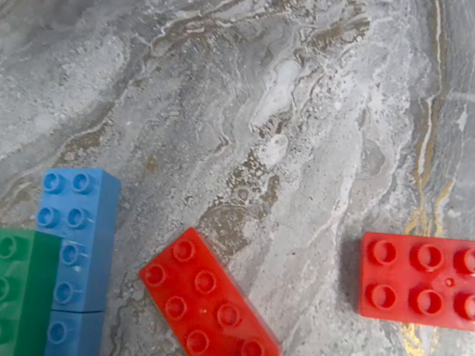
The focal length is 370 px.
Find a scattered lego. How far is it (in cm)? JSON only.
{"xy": [459, 284], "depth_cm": 14.1}
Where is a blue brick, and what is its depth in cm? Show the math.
Location: (81, 192)
Endpoints: (66, 310), (81, 169)
Size in the image = √((81 - 66)² + (310 - 169)²) = 142 px
Actual size ≈ 6.2 cm
Distance from the camera = focal length · actual size / size in the image = 370 · 6.2 / 142 = 16.2 cm
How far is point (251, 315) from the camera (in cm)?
15.7
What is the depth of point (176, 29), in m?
0.212
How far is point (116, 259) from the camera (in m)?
0.189
